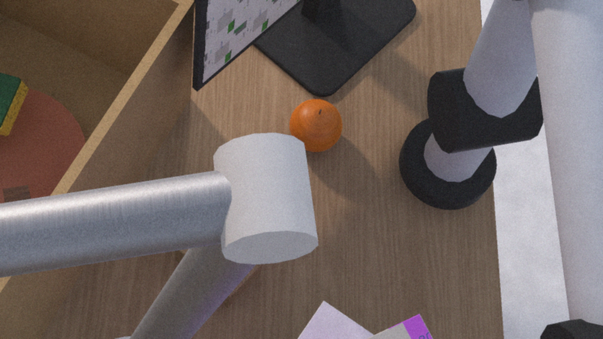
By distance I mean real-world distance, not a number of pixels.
The distance from the spot at x=31, y=33 to the spot at x=396, y=12 is 50cm.
Measured from the camera, the closer of the spot at x=396, y=12 and the spot at x=521, y=35 is the spot at x=521, y=35.
The distance from the camera to the spot at x=153, y=36 is 107cm.
The spot at x=31, y=33 has a depth from the camera of 119cm.
The depth at the spot at x=36, y=59 is 117cm.
The camera sees the spot at x=98, y=333 at a depth of 104cm.
Along the camera's viewing axis, the spot at x=348, y=16 is 126cm out.
